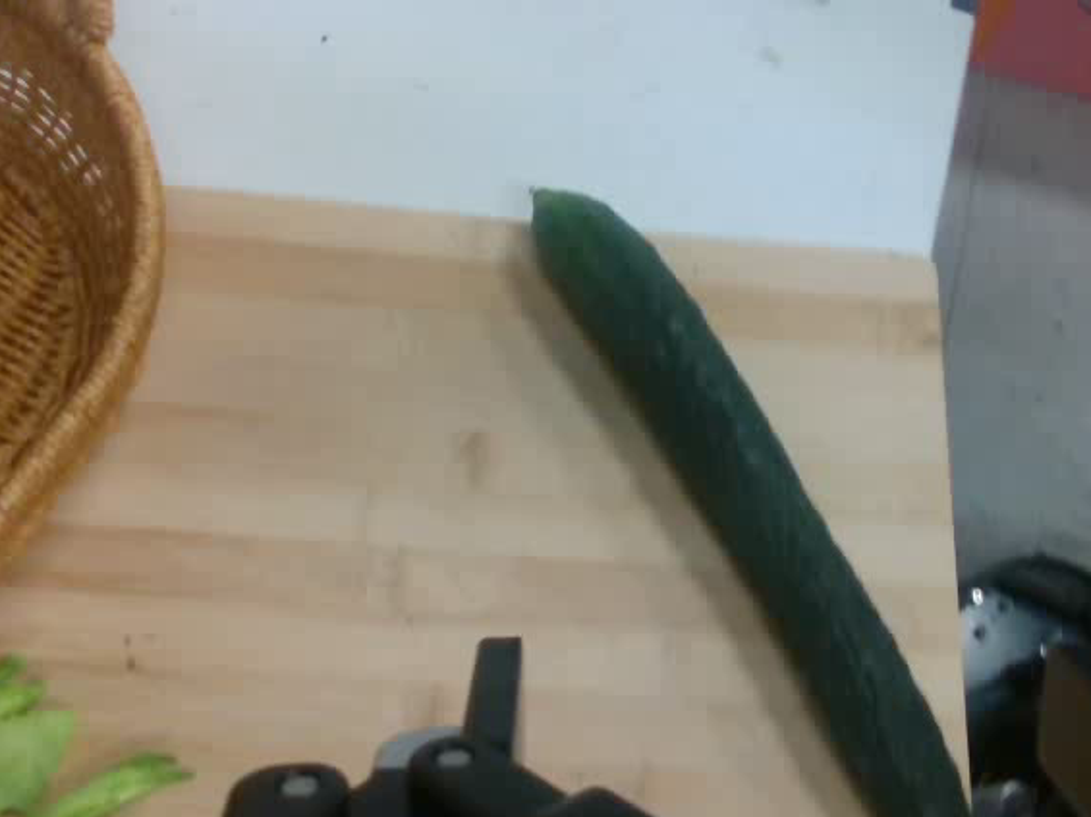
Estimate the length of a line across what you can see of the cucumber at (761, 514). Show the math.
Real size ≈ 3.5 cm
Edge pixels: (721, 539), (802, 490)
Size in pixels = sqrt((802 - 721)^2 + (539 - 490)^2) = 95 px
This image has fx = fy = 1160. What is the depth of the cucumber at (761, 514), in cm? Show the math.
Depth = focal length * real size / size in pixels = 1160 * 3.5 / 95 = 42.7 cm
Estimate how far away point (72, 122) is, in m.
0.421
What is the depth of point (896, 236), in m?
0.495
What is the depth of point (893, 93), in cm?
51.7
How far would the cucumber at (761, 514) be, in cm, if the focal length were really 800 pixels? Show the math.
Depth = focal length * real size / size in pixels = 800 * 3.5 / 95 = 29.5 cm
